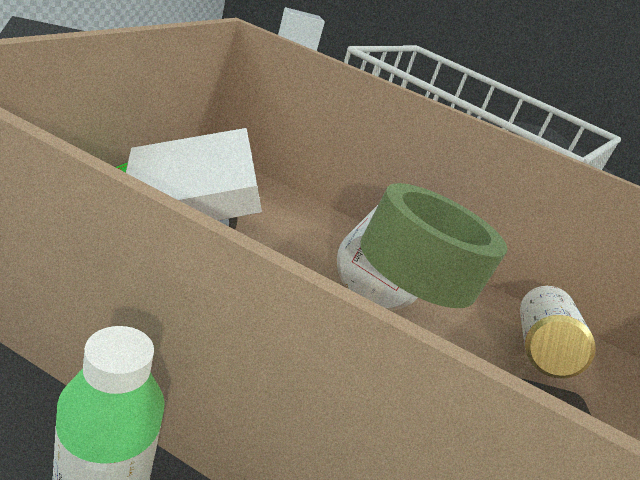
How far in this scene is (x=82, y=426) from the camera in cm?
25.4

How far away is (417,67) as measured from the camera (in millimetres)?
3160

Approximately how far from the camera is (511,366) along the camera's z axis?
53.0 cm

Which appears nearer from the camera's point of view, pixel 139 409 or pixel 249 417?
pixel 139 409

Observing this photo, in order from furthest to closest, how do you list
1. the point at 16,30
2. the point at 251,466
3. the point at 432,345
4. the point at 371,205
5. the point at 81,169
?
1. the point at 16,30
2. the point at 371,205
3. the point at 251,466
4. the point at 81,169
5. the point at 432,345

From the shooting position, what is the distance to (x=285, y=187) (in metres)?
0.705

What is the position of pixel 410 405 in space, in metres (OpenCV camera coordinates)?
(0.042, 0.078, 0.263)

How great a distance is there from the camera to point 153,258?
11.70 inches

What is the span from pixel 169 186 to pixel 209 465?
0.680 ft

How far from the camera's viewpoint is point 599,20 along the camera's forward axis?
8.483ft

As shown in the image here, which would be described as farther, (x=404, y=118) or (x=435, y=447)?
(x=404, y=118)

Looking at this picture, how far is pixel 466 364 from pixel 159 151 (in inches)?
13.56

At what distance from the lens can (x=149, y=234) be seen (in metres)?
0.292

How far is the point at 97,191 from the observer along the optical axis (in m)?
0.295

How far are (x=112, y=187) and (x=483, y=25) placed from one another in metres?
2.970

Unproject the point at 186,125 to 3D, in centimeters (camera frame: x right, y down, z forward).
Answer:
(-15.5, -13.3, 65.2)

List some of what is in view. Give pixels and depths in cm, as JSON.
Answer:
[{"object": "box", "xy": [202, 172], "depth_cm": 44.8}]

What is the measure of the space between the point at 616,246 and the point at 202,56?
1.581 ft
